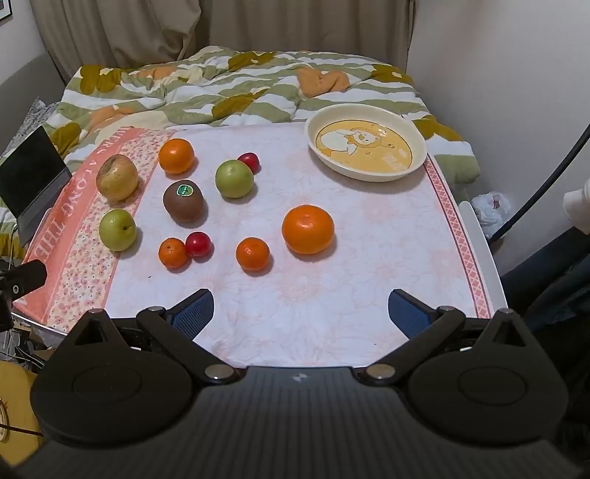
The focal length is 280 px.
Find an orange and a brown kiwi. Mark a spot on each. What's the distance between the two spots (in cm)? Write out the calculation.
Orange: at (308, 227), depth ≈ 29.7 cm
Brown kiwi: at (183, 196), depth ≈ 32.6 cm
Offset in the image plane ≈ 16.0 cm
Depth offset = 32.6 - 29.7 = 2.9 cm
Straight-line distance = sqrt(offset in the image plane^2 + depth offset^2) = sqrt(16.0^2 + 2.9^2) = 16.3 cm
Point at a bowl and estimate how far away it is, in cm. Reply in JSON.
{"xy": [365, 142], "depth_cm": 44.7}
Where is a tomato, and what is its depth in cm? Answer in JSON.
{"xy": [197, 243], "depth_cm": 30.1}
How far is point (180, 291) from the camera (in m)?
0.291
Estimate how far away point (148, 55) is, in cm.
112.5
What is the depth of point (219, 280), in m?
0.301
